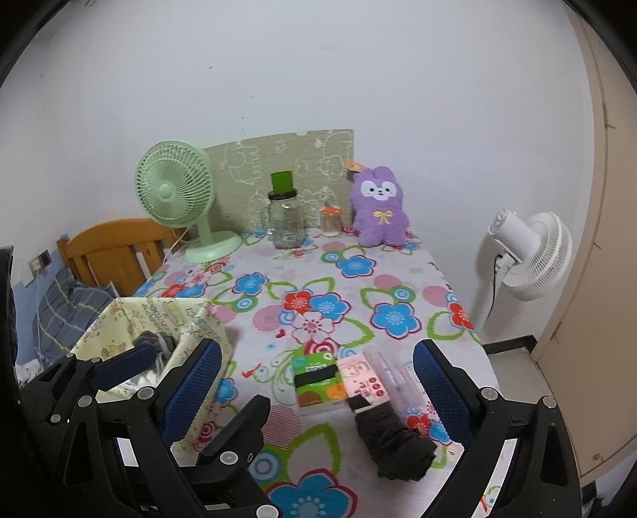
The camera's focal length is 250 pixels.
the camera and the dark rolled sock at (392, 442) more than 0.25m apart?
No.
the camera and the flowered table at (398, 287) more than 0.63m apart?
No.
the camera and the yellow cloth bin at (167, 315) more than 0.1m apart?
Yes.
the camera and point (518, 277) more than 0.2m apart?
Yes.
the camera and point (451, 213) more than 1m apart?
No.
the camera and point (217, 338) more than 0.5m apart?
No.
